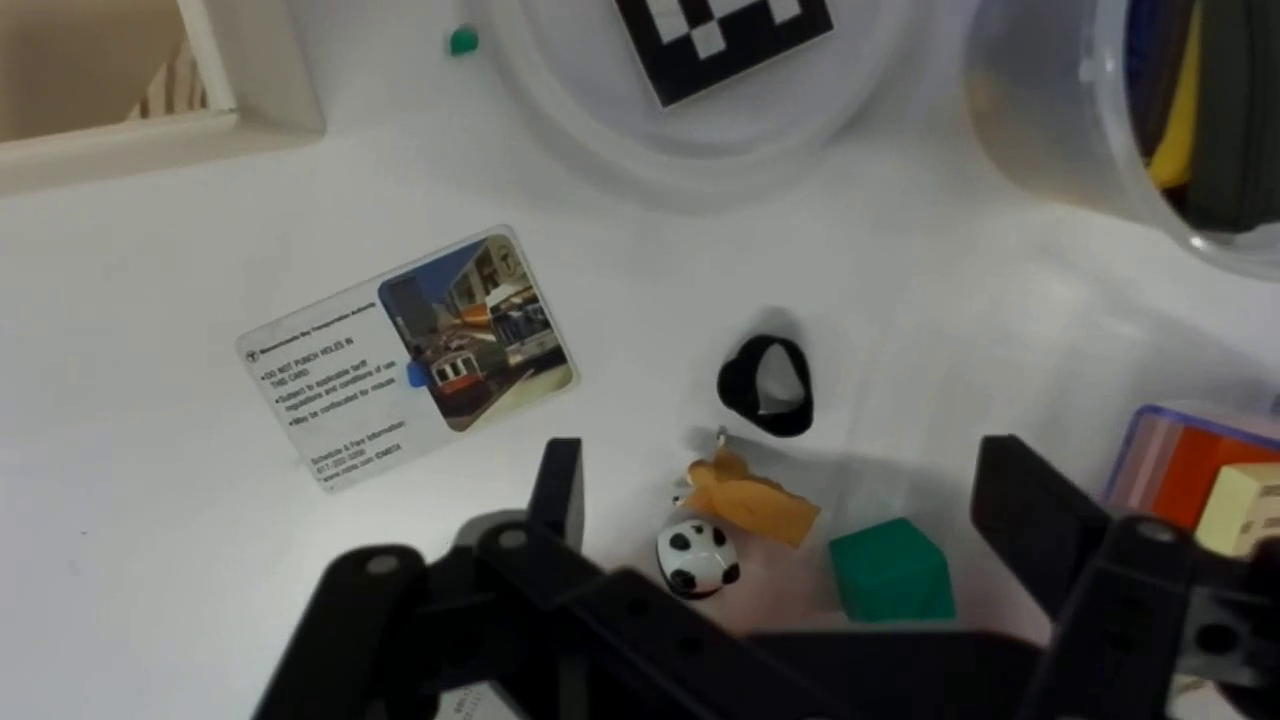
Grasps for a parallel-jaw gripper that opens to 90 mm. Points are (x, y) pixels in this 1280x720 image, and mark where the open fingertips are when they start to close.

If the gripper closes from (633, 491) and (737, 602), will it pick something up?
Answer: Yes

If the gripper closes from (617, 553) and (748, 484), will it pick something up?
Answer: No

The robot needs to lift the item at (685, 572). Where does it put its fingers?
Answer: [[625, 501], [749, 588]]

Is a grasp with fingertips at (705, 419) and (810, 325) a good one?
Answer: Yes

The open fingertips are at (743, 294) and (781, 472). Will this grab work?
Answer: No

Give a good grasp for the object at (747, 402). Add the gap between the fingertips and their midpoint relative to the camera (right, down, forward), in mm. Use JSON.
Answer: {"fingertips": [[667, 394], [856, 379]], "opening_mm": 61, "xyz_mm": [37, 7, 230]}

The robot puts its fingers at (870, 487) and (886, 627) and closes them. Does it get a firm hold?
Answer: Yes

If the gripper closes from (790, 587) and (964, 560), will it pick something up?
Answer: Yes

